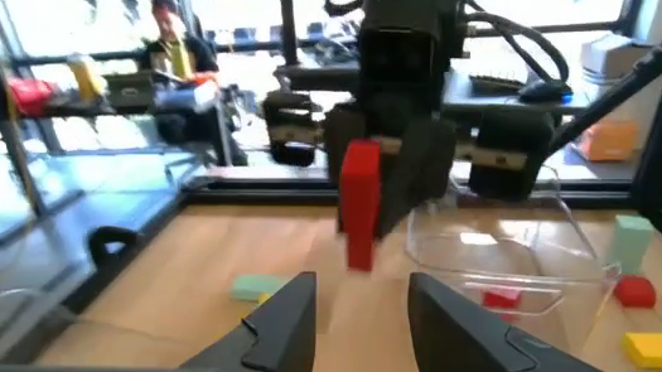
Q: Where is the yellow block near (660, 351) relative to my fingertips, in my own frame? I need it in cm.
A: right 29.3 cm / down 17.8 cm / forward 20.6 cm
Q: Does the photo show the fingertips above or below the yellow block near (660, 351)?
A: above
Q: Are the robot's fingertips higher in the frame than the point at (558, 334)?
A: yes
